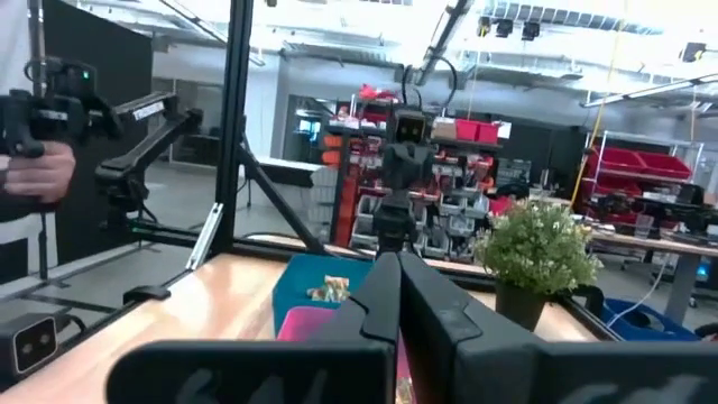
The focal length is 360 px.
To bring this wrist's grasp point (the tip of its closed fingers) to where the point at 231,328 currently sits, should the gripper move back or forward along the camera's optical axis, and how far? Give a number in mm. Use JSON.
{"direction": "forward", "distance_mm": 383}

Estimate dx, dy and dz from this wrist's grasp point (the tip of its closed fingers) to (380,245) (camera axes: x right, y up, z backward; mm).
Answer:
(32, -72, -668)

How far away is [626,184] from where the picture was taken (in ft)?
11.164

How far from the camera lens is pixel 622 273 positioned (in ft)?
11.222

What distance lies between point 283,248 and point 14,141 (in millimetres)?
489

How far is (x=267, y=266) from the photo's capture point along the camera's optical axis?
0.739 meters

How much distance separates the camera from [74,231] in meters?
2.287

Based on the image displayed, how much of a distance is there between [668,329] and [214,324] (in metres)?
2.852

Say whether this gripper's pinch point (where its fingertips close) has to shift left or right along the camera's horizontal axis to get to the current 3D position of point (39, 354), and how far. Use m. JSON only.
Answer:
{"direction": "left", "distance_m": 0.337}

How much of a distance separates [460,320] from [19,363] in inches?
18.32

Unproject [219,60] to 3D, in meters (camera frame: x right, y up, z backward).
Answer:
(-1.701, 1.715, -4.344)

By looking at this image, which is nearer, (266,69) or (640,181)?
(640,181)

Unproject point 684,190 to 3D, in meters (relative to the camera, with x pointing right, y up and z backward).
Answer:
(2.861, 0.110, -3.176)

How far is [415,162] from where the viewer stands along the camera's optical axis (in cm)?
50.7

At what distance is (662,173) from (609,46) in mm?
1664

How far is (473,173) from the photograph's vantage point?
7.386 ft

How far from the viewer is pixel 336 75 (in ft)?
15.067

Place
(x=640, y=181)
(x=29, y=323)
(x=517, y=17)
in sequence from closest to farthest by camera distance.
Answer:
(x=29, y=323) → (x=640, y=181) → (x=517, y=17)

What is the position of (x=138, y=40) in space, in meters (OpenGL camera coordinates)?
(-1.574, 1.145, -2.548)

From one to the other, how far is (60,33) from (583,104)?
494.9 centimetres

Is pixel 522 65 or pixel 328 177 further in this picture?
pixel 522 65

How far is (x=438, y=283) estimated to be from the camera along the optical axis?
82 mm

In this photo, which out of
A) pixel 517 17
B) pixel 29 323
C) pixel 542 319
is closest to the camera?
pixel 29 323

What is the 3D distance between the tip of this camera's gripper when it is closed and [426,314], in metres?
0.037

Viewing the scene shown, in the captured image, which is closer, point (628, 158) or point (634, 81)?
point (628, 158)

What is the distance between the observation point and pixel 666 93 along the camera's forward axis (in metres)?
4.113

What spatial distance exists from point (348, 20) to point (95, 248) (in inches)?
140.48
